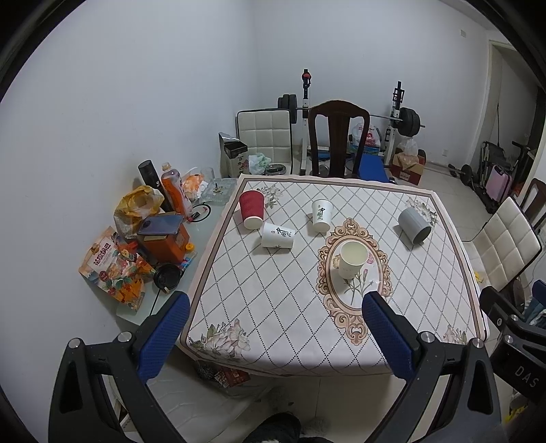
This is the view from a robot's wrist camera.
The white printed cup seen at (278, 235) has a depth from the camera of 56 centimeters.
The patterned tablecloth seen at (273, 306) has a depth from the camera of 48 centimeters.
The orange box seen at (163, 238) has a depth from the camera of 50 centimeters.
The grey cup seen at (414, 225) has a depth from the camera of 53 centimeters.
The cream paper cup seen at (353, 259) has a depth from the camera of 46 centimeters.
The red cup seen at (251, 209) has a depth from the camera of 63 centimeters.
